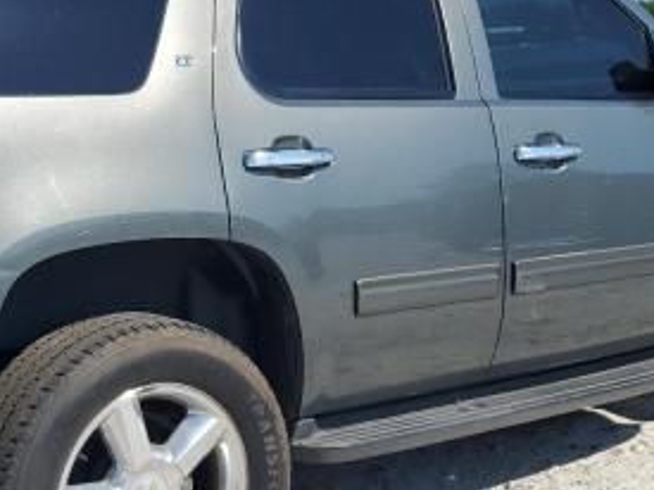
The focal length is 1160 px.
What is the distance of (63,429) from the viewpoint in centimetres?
251

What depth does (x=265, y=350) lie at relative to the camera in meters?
3.16

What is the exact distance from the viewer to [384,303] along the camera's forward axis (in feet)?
10.2

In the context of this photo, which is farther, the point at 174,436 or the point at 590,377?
the point at 590,377

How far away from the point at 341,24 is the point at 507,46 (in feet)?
2.16

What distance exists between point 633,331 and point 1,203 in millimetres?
2290

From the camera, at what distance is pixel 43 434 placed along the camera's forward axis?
2475mm

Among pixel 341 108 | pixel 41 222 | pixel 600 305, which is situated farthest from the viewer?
pixel 600 305

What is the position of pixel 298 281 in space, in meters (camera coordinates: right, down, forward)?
(-0.07, 0.09, 2.95)

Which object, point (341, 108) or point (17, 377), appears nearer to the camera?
point (17, 377)

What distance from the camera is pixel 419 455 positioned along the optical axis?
4.27 meters

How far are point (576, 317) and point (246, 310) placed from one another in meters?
1.11

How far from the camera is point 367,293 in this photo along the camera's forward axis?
10.1 ft

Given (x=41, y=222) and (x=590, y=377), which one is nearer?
(x=41, y=222)

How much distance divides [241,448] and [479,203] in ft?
3.32

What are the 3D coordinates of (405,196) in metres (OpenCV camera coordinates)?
(0.21, -0.13, 3.15)

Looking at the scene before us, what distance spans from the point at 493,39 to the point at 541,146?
0.37 meters

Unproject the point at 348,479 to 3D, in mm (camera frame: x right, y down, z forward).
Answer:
(72, 816, 4053)

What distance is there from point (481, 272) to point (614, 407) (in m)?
1.84

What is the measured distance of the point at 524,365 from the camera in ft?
12.0

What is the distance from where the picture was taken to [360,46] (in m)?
3.26

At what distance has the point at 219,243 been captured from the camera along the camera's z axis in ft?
9.48

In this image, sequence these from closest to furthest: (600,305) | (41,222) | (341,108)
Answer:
1. (41,222)
2. (341,108)
3. (600,305)
